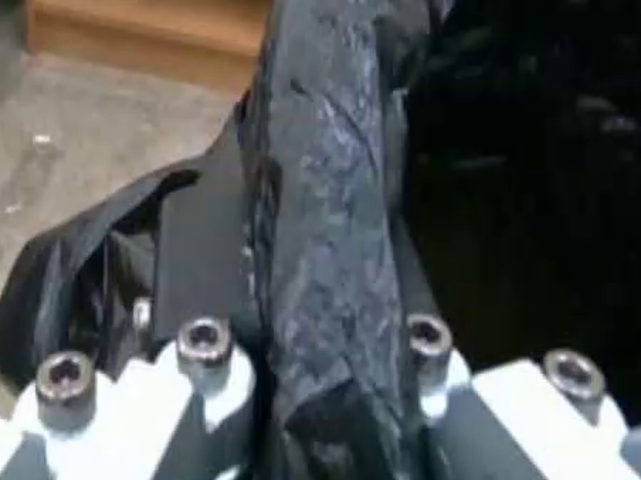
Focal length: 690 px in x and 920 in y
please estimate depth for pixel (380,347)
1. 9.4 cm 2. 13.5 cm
1
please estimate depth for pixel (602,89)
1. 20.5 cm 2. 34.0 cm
1
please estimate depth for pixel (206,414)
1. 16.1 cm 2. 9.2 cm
2
